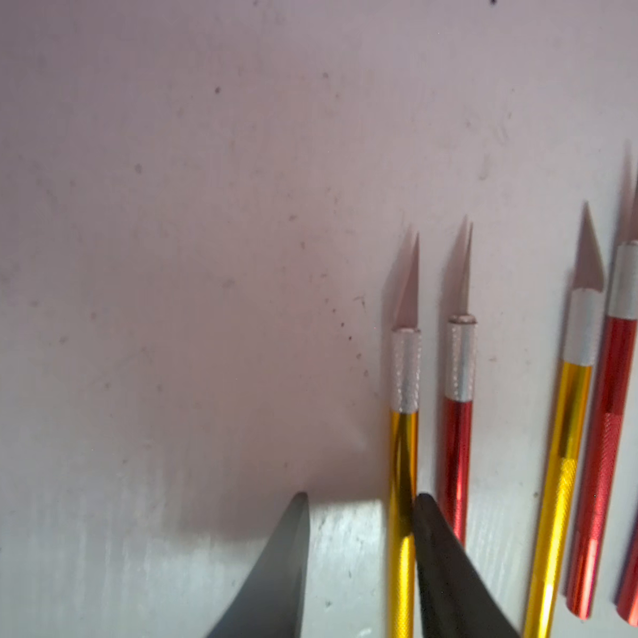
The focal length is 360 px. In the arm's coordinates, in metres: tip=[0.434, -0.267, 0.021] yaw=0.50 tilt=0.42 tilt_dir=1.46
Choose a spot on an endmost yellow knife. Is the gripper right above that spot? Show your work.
Endmost yellow knife: pixel (401, 470)
Where the gripper would land: (356, 503)
Offset right in the image ≈ 0.013 m
Offset up in the image ≈ 0.009 m
Image right, in the arm's axes = (cos(yaw), sin(yaw)) = (cos(0.50), sin(0.50)) = (0.878, 0.479)
Image up, in the arm's axes = (-sin(yaw), cos(yaw)) = (-0.479, 0.878)
Move = offset right * image right + offset up * image up = 0.013 * (0.878, 0.479) + 0.009 * (-0.479, 0.878) = (0.007, 0.014) m
Target = tip + move = (0.434, -0.267) + (0.007, 0.014) = (0.441, -0.253) m
Length of the move = sqrt(0.007^2 + 0.014^2) = 0.016 m
Lined up (within 0.02 m)? 0.016 < 0.02, so yes
